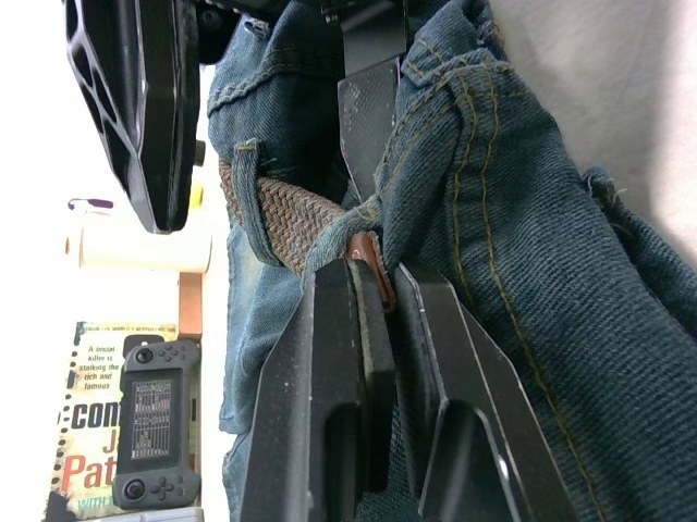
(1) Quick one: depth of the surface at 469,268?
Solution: It's roughly 9.7 cm from the lens.
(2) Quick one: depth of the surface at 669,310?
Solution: It's roughly 7.7 cm from the lens.
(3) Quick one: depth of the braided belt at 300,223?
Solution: It's roughly 14.4 cm from the lens.
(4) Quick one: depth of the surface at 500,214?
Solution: It's roughly 9.8 cm from the lens.
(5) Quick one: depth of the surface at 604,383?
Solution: It's roughly 7.4 cm from the lens.
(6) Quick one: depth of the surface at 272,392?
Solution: It's roughly 6.1 cm from the lens.
